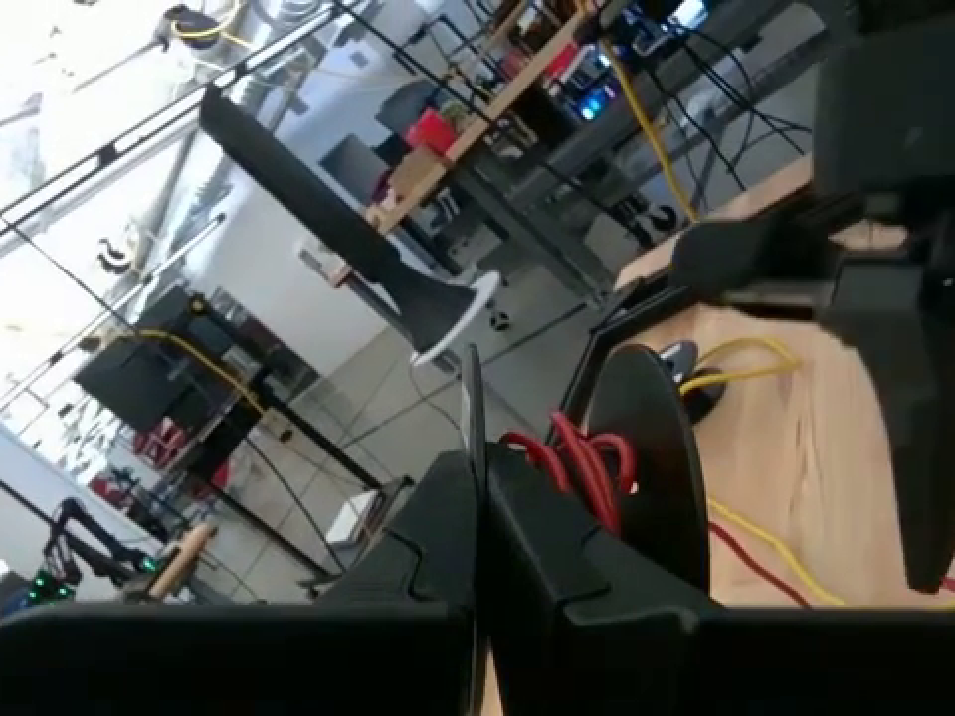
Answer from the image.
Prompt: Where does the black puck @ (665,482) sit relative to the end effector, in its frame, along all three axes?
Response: 0.035 meters right; 0.006 meters down; 0.008 meters forward

